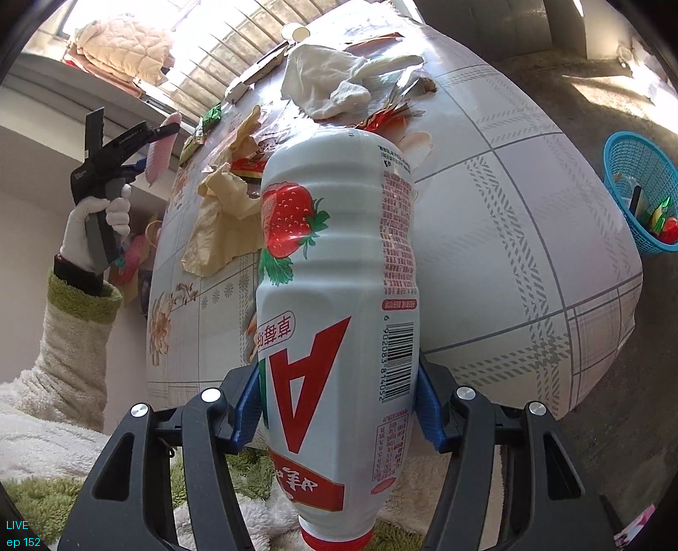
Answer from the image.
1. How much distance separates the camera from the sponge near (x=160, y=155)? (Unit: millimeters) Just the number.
283
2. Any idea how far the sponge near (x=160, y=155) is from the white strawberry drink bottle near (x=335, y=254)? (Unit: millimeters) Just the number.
372
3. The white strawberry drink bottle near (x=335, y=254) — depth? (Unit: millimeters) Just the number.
77
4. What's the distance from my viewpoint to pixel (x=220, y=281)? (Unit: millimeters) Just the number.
251
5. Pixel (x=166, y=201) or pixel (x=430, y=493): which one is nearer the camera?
pixel (x=430, y=493)
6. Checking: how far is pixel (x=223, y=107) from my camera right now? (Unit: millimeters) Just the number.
480
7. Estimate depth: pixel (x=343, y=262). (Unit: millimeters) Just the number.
76
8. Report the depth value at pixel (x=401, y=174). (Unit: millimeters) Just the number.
91
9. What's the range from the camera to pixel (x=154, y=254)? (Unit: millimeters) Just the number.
1033
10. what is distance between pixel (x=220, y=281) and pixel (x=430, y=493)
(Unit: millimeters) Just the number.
256
